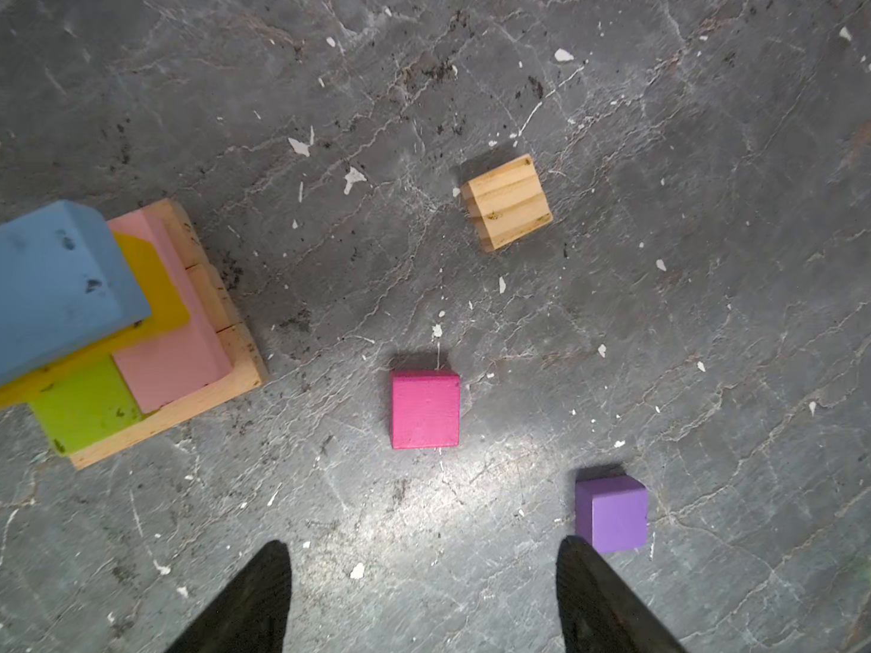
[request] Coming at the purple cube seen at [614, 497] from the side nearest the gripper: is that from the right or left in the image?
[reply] left
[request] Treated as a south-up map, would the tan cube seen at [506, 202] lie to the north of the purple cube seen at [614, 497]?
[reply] no
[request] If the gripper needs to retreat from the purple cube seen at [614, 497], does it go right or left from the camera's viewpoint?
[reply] left
